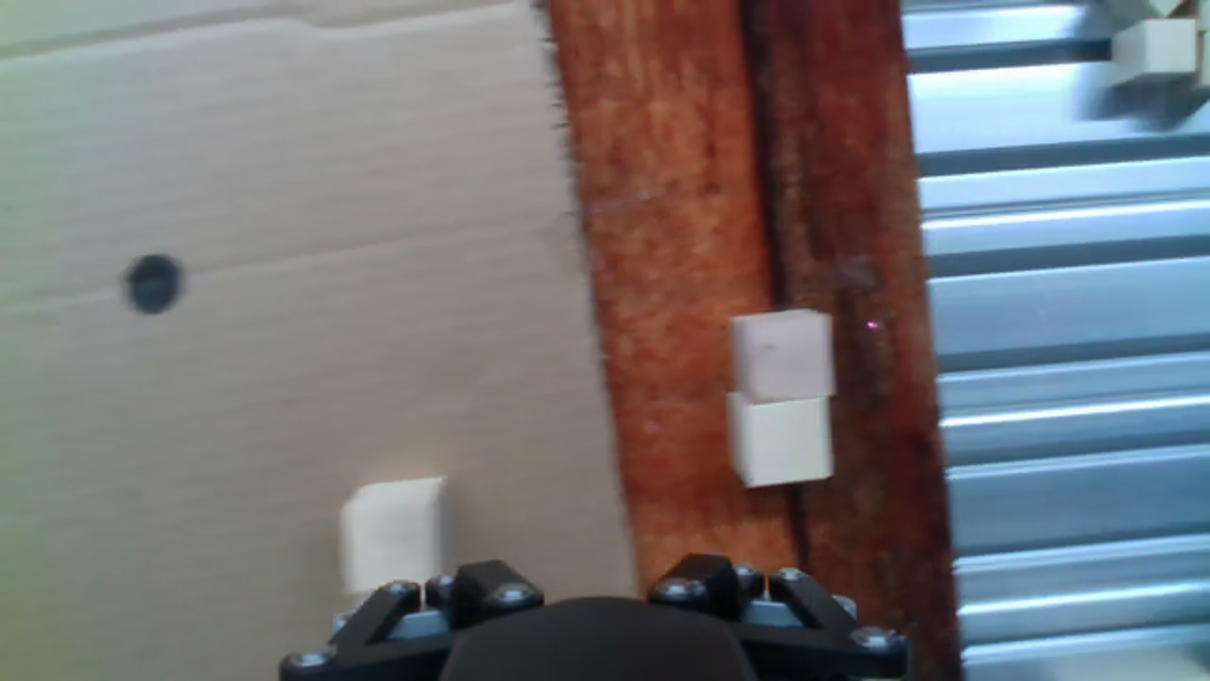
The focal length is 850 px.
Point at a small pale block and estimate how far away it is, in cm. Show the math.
Pixel: (779, 432)
Opposite edges: (731, 440), (829, 435)
Size in pixels = √((829 - 731)² + (440 - 435)²) = 98 px
Real size ≈ 3.3 cm
Distance from the camera = focal length × real size / size in pixels = 850 × 3.3 / 98 = 28.6 cm
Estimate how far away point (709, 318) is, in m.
0.291
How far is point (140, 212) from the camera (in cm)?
27.1
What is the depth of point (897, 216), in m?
0.291
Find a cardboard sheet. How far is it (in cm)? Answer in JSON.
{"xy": [305, 144], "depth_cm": 27.2}
